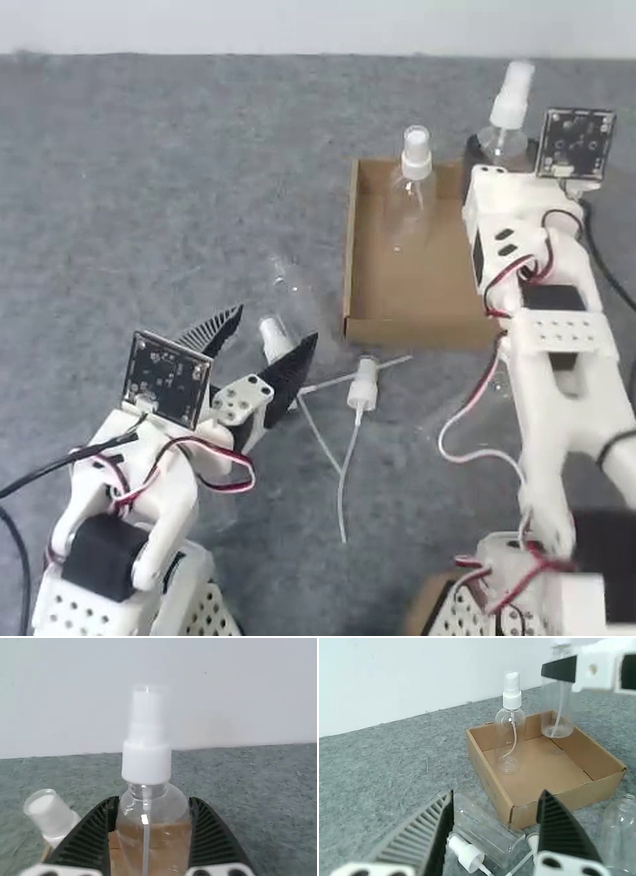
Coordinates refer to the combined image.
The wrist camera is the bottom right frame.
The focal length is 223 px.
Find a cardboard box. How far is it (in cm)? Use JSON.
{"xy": [490, 774], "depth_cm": 24.4}
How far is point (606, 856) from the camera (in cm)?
21.6
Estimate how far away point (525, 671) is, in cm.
49.1
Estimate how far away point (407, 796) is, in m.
0.28
